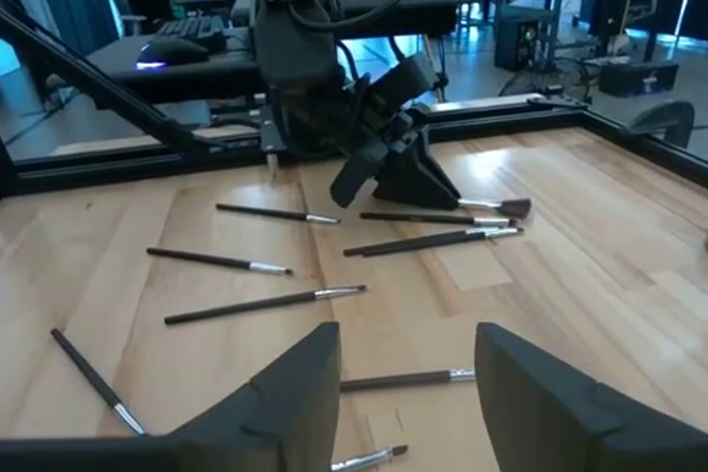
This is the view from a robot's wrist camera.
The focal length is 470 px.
To bring the tool in line with the brush handle at x=306, y=296, nudge it left.
Along the gripper's pointing direction, the brush handle at x=306, y=296 lies ahead of the fingertips by 21 centimeters.
Counting only the direction the gripper points, the silver ferrule at x=120, y=410 is ahead of the jaw tips by 11 centimeters.
In the eye-in-hand camera, the up/down gap between the gripper's aim and the silver ferrule at x=120, y=410 is 11 centimeters down.
The lateral move that lines the hand up with the silver ferrule at x=120, y=410 is 15 centimeters to the left.
